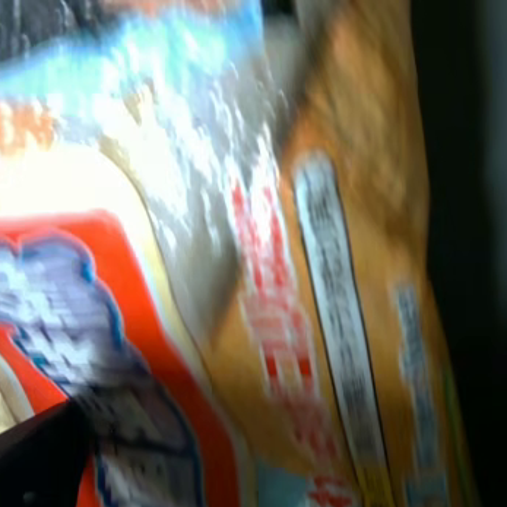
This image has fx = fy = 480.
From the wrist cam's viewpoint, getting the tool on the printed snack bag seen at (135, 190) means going up.
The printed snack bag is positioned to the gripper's left.
